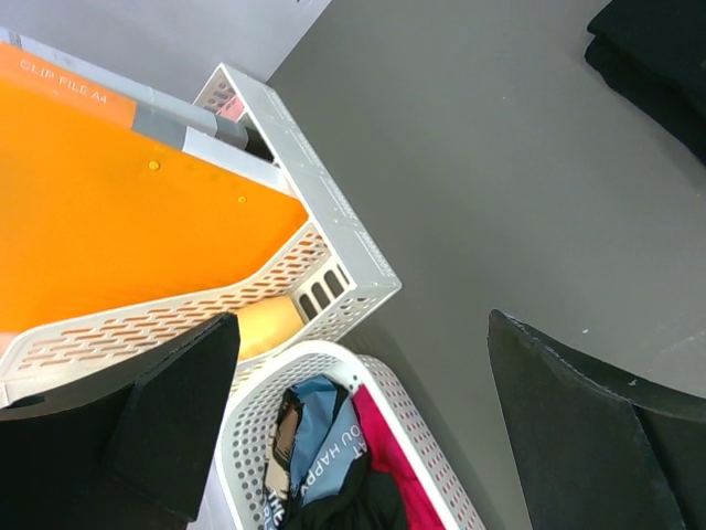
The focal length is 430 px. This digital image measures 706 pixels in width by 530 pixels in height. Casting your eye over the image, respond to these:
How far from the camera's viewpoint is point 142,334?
0.43 m

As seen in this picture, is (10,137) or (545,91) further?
(545,91)

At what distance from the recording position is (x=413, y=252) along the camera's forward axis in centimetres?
45.2

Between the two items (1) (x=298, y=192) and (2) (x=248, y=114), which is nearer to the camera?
(1) (x=298, y=192)

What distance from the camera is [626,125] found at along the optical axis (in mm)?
351

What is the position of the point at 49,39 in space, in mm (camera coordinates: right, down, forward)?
(-305, -223, 420)

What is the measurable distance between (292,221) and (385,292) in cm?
12.7

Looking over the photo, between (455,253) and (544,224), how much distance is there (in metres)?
0.09

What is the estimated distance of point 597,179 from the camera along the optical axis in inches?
14.22

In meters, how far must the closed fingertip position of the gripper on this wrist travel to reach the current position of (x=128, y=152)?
0.29

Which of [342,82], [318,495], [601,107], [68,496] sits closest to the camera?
[68,496]

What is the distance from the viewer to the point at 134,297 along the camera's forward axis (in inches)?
17.30

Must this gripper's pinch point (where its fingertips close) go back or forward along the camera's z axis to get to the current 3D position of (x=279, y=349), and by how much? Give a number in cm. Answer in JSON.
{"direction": "forward", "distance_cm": 27.2}

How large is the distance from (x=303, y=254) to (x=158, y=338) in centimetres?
17.9

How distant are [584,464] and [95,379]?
0.329 ft

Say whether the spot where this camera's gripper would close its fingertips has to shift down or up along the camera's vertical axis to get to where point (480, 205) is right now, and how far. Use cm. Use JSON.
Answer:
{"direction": "up", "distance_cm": 7.7}

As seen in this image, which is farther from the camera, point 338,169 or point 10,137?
point 338,169

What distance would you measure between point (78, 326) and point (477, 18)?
0.47m

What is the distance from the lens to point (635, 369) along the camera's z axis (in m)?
0.34

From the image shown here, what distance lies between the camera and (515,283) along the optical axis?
0.39 m

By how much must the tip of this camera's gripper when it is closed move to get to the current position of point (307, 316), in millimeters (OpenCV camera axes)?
(-63, 42, 372)

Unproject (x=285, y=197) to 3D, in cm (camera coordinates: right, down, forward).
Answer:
(-7.6, -7.1, 44.5)

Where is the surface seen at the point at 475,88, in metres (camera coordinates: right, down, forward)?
(0.116, -0.174, 0.423)

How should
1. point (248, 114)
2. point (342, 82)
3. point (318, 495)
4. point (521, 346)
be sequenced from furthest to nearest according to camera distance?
point (342, 82) → point (248, 114) → point (318, 495) → point (521, 346)

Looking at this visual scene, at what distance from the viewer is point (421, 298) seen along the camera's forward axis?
44.4cm

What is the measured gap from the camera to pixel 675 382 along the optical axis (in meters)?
0.33

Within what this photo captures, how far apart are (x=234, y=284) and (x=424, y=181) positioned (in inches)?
8.84
